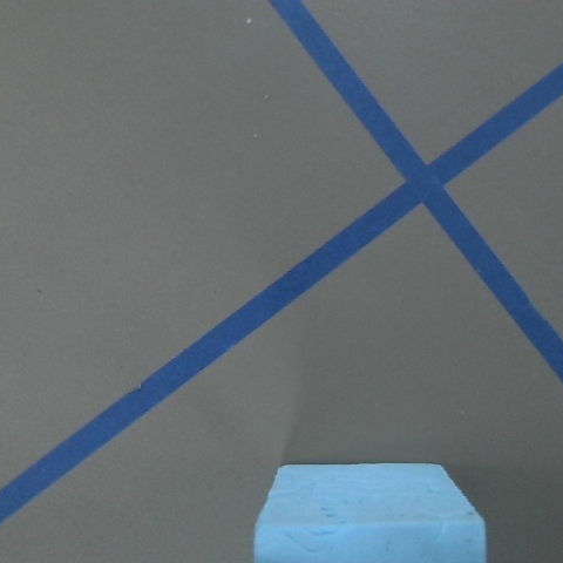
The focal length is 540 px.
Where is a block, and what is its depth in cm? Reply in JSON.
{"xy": [366, 513], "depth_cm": 15.5}
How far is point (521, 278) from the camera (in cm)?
21.0
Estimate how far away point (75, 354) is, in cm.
20.4
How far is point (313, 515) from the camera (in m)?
0.153
